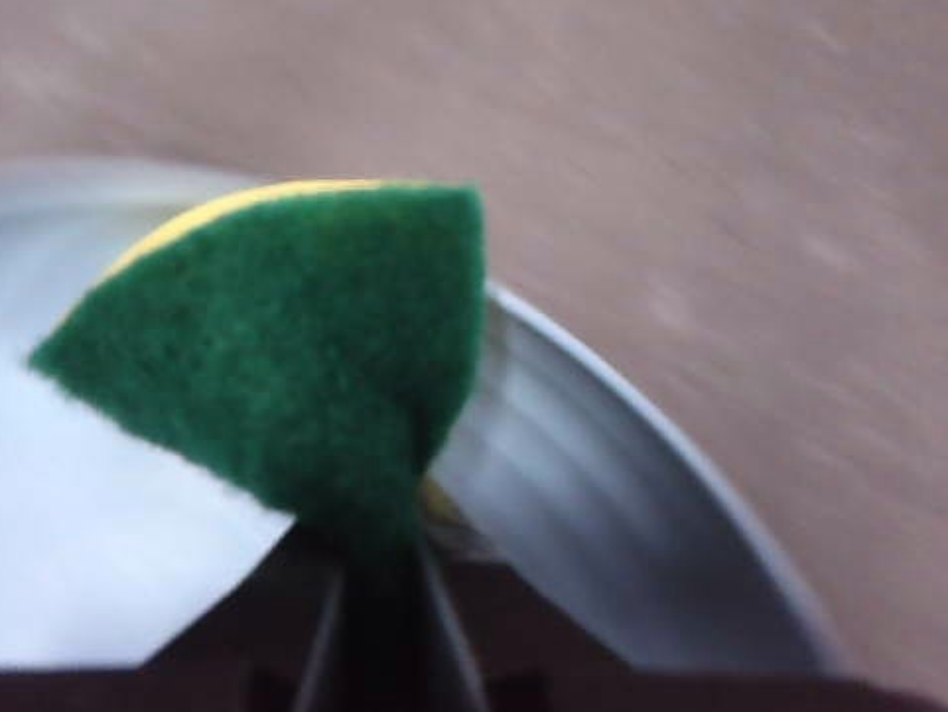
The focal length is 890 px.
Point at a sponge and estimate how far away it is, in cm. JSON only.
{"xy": [282, 338], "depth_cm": 10.5}
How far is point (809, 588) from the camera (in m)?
0.326
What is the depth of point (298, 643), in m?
0.083
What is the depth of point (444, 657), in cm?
8.8
